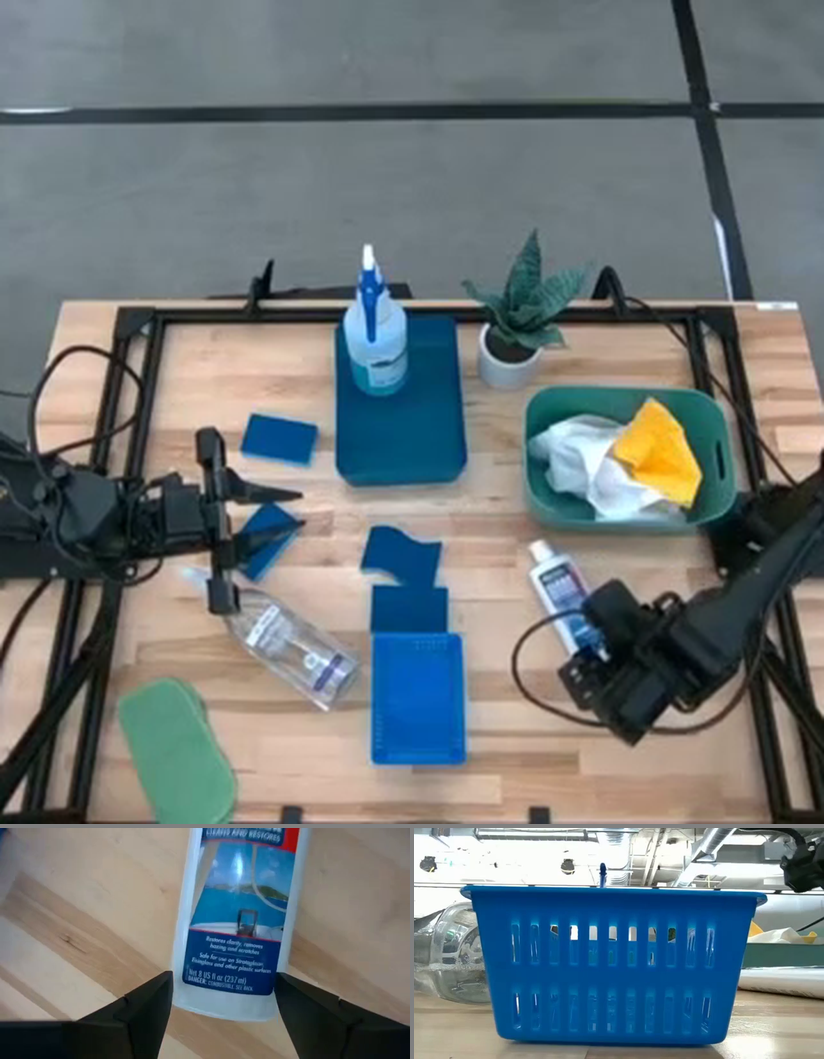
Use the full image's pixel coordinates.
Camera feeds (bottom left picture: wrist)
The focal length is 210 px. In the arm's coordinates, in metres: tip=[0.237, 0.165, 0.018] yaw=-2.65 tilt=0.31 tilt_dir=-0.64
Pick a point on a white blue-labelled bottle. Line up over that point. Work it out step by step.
White blue-labelled bottle: at (240, 924)
Going straight down, the gripper lands at: (224, 980)
Error right in the image ≈ 0.008 m
Error up in the image ≈ 0.029 m
Image right, in the arm's axes = (cos(yaw), sin(yaw)) = (cos(-2.65), sin(-2.65)) = (-0.882, -0.472)
Image up, in the arm's axes = (-sin(yaw), cos(yaw)) = (0.472, -0.882)
Move = error right × image right + error up × image up = 0.008 × (-0.882, -0.472) + 0.029 × (0.472, -0.882) = (0.007, -0.029) m
Target = tip + move = (0.237, 0.165) + (0.007, -0.029) = (0.244, 0.136) m
Length of the move = √(0.007² + (-0.029)²) = 0.030 m
Lined up already (within 0.02 m)? 0.030 ≥ 0.02, so no
